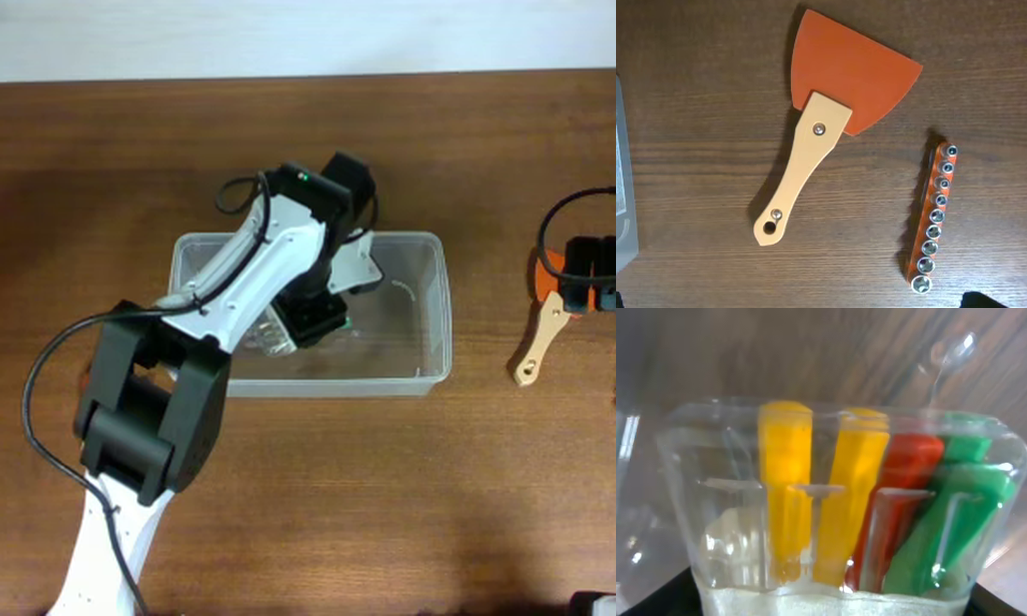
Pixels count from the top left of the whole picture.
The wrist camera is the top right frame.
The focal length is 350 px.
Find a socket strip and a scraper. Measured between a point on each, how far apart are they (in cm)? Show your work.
Socket strip: at (933, 218), depth: about 27.2 cm
Scraper: at (818, 140), depth: about 27.3 cm
Gap across the image: about 10.9 cm
Depth gap = 27.3 - 27.2 = 0.1 cm
Distance = sqrt(gap across the image^2 + depth gap^2) = sqrt(10.9^2 + 0.1^2) = 10.9 cm
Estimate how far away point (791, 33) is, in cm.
28.1
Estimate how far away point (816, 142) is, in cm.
27.4
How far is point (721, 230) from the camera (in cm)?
30.5
